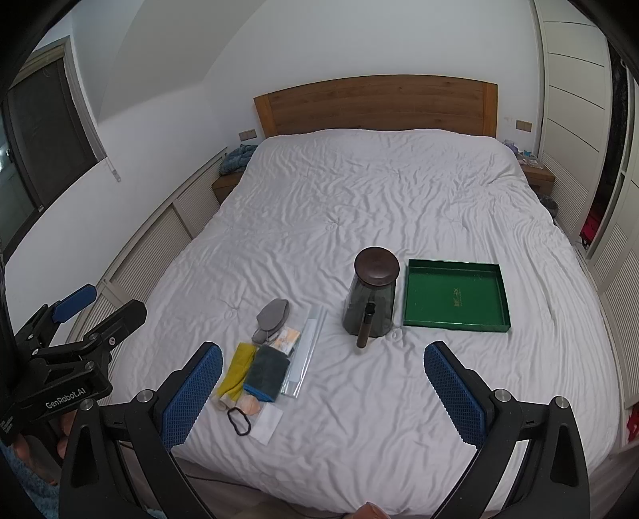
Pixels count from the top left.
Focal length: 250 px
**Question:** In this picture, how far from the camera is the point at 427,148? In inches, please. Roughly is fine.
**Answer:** The depth is 45 in.

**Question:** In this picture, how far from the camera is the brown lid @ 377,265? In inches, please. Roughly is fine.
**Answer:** The depth is 18 in.

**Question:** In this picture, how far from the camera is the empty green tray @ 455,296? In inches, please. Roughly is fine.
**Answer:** The depth is 24 in.

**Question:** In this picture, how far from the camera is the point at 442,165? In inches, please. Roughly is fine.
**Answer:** The depth is 42 in.

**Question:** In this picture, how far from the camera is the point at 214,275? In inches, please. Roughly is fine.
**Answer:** The depth is 33 in.

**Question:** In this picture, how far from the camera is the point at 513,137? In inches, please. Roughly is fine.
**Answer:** The depth is 51 in.

